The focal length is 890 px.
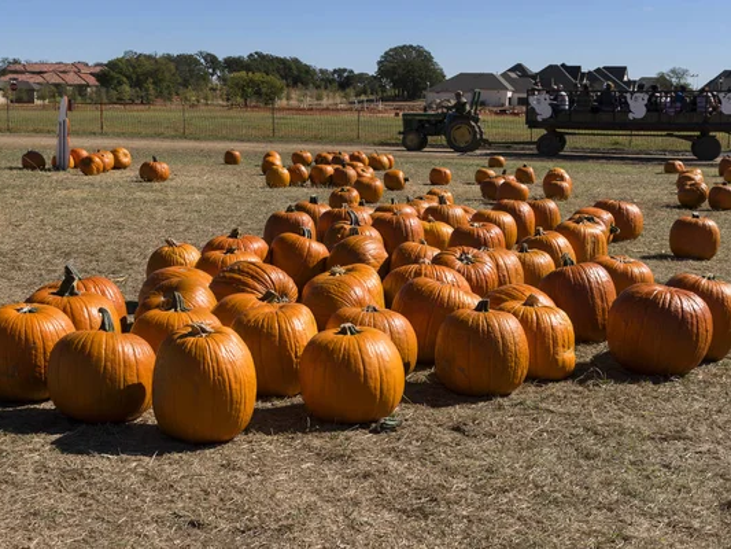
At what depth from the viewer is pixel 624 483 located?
4245 mm

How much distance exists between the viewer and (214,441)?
4.78 meters

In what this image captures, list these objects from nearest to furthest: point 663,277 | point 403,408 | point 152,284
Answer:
1. point 403,408
2. point 152,284
3. point 663,277

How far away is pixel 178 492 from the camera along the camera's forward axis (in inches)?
162

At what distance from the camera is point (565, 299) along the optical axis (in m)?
6.83

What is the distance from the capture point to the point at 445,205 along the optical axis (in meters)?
10.2

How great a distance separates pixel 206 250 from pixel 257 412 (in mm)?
2892

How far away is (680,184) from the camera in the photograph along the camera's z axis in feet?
53.0

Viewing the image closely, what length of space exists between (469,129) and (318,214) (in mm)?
19296

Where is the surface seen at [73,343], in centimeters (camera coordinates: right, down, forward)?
(-166, 39, 502)

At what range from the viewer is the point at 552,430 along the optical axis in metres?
4.98

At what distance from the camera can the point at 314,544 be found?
3661mm

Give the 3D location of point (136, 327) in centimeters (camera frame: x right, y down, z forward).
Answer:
(-147, 34, 566)

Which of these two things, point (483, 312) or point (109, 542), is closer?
point (109, 542)

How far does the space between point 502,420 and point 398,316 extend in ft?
3.38

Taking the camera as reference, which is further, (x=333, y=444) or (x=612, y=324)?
(x=612, y=324)

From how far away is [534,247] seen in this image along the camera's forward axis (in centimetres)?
846

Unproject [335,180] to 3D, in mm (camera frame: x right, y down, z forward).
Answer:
(-583, -1813, 17134)

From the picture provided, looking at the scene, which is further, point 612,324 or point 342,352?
point 612,324

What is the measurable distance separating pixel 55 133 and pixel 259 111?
2966cm

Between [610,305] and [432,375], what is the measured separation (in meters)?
1.64

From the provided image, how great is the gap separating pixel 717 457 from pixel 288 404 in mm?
2463

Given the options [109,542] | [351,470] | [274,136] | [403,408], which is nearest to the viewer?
[109,542]
